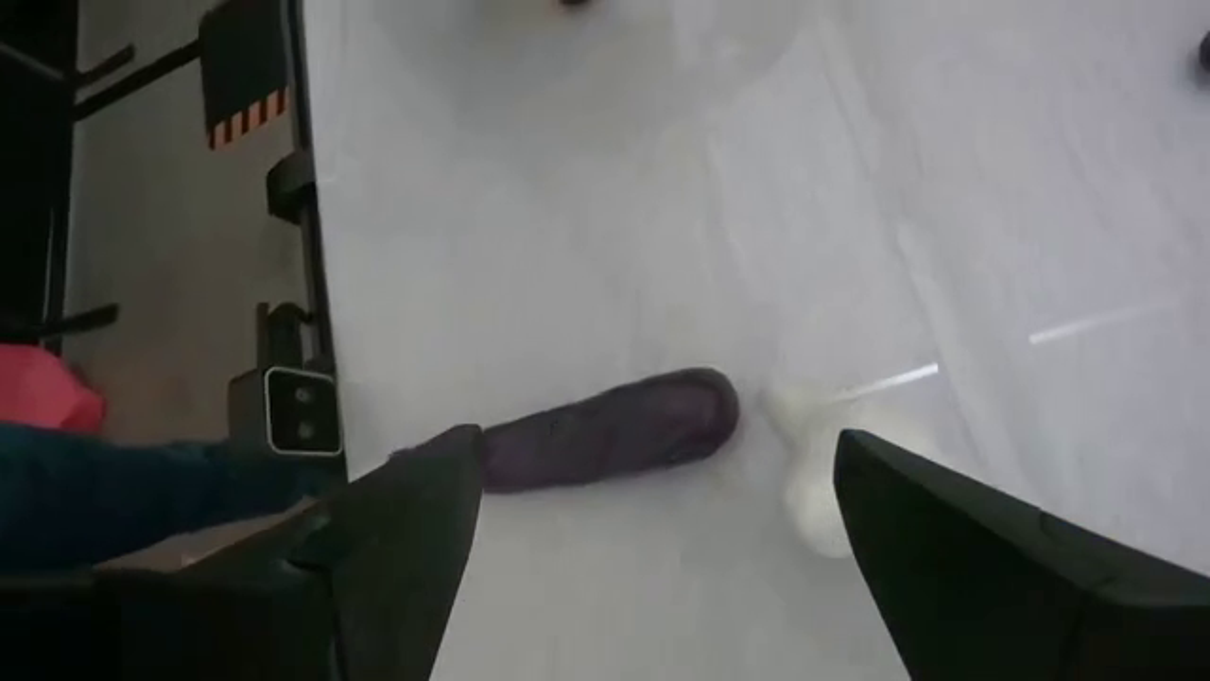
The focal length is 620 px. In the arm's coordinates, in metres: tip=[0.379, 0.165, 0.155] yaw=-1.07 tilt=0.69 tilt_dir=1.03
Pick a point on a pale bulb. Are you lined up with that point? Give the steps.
Pale bulb: pixel (813, 481)
Going straight down, the gripper lands at: (779, 470)
Error right in the image ≈ 0.013 m
Error up in the image ≈ -0.004 m
Image right, in the arm's axes = (cos(yaw), sin(yaw)) = (cos(-1.07), sin(-1.07)) = (0.480, -0.877)
Image up, in the arm's axes = (-sin(yaw), cos(yaw)) = (0.877, 0.480)
Move = error right * image right + error up * image up = 0.013 * (0.480, -0.877) + (-0.004) * (0.877, 0.480) = (0.003, -0.013) m
Goal = tip + move = (0.379, 0.165) + (0.003, -0.013) = (0.382, 0.152) m
Length of the move = sqrt(0.003^2 + (-0.013)^2) = 0.013 m
Lined up (within 0.02 m)? 0.013 < 0.02, so yes
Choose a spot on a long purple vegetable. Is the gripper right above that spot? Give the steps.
Long purple vegetable: pixel (605, 430)
Going straight down, the gripper lands at: (779, 470)
Error right in the image ≈ -0.058 m
Error up in the image ≈ 0.015 m
Image right, in the arm's axes = (cos(yaw), sin(yaw)) = (cos(-1.07), sin(-1.07)) = (0.480, -0.877)
Image up, in the arm's axes = (-sin(yaw), cos(yaw)) = (0.877, 0.480)
Move = error right * image right + error up * image up = -0.058 * (0.480, -0.877) + 0.015 * (0.877, 0.480) = (-0.015, 0.058) m
Goal = tip + move = (0.379, 0.165) + (-0.015, 0.058) = (0.364, 0.223) m
Length of the move = sqrt((-0.015)^2 + 0.058^2) = 0.060 m
Lined up (within 0.02 m)? 0.060 >= 0.02, so no
